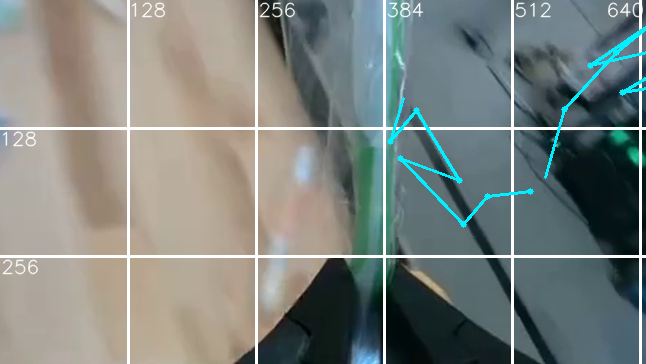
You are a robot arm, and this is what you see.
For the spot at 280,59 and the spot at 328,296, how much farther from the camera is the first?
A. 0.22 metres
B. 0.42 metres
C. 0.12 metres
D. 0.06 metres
B
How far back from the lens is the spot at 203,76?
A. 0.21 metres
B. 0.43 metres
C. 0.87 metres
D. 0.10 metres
B
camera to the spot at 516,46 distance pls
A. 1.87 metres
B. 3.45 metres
B
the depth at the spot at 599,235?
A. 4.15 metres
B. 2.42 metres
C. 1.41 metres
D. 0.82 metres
B
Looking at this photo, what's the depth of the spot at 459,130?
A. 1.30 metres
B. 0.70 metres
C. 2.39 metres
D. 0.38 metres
C
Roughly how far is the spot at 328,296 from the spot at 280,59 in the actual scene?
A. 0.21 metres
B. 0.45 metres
B
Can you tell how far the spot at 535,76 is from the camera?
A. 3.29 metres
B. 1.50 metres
A
